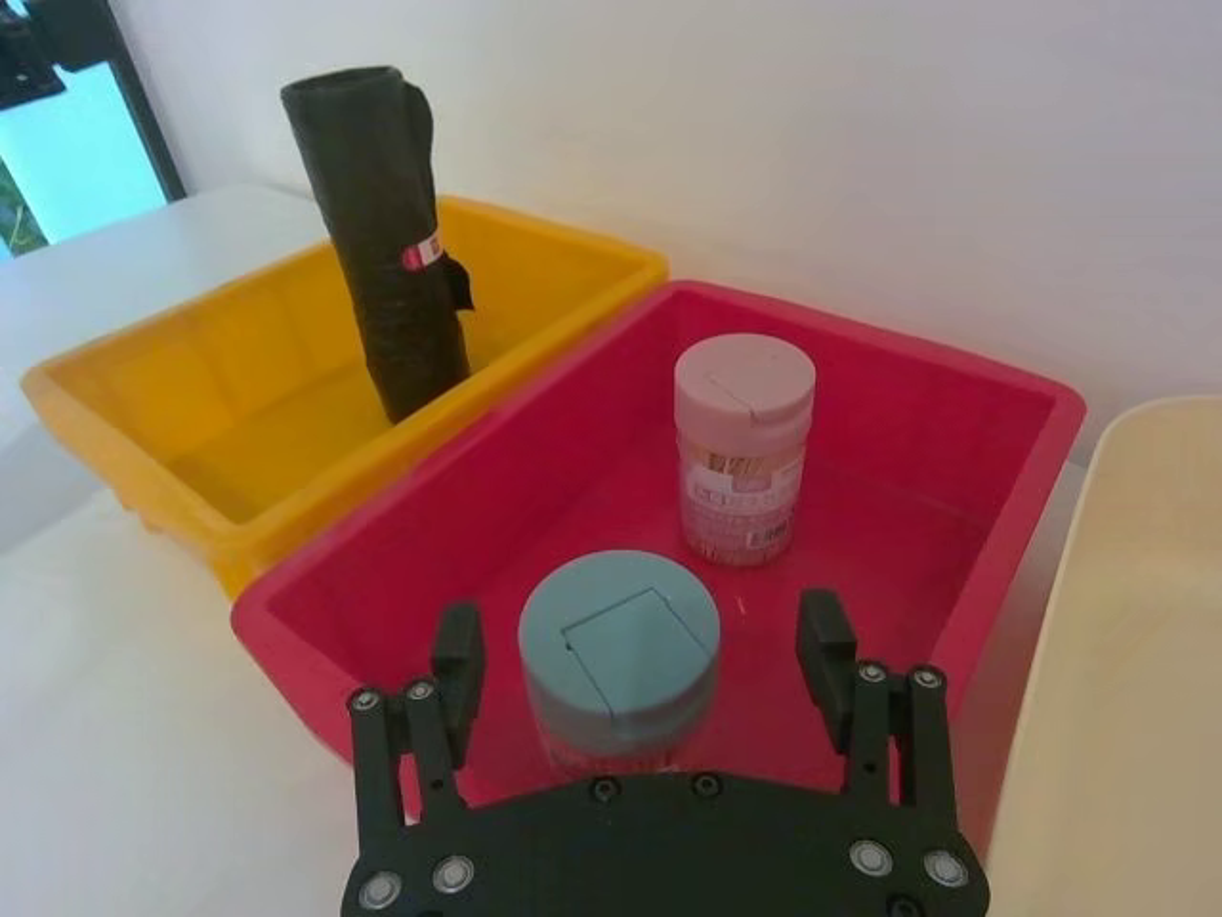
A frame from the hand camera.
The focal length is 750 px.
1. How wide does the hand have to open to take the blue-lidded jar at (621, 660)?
4.6 cm
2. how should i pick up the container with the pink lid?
grip it gently around the sides, keeping it upright
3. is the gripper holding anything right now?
no, its fingers are open and it isn't gripping anything.
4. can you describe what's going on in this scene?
an open black gripper is hovering over a red bin that has two round lidded containers in it, one with a blue lid and one with a pink lid. next to it is a yellow bin with a black roll standing in it, and there's a cream-coloured bin on the right. the bins sit on a white surface against a pale wall.
